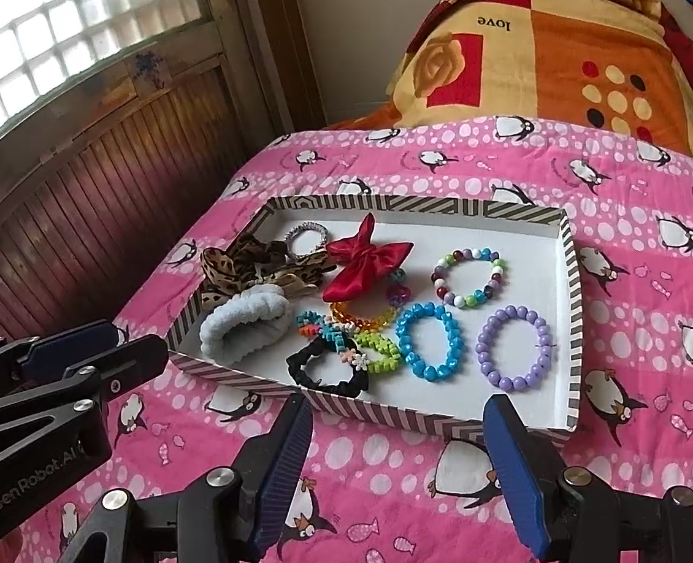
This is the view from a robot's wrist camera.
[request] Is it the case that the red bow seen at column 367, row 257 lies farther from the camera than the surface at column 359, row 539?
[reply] yes
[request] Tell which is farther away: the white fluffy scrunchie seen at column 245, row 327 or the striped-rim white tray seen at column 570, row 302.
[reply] the white fluffy scrunchie
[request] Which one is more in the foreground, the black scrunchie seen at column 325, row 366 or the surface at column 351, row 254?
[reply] the black scrunchie seen at column 325, row 366
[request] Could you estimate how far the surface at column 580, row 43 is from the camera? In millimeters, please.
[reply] 423 mm
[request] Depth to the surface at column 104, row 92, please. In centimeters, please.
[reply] 43 cm
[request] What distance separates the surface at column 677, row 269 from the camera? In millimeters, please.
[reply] 263 mm
